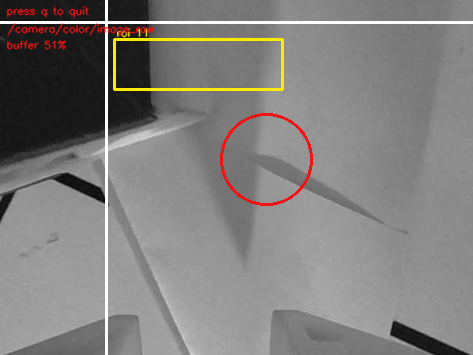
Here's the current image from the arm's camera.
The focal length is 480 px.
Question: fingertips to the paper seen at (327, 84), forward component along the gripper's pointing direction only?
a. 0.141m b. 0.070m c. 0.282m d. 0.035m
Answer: b.

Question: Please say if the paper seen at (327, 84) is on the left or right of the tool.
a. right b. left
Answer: a.

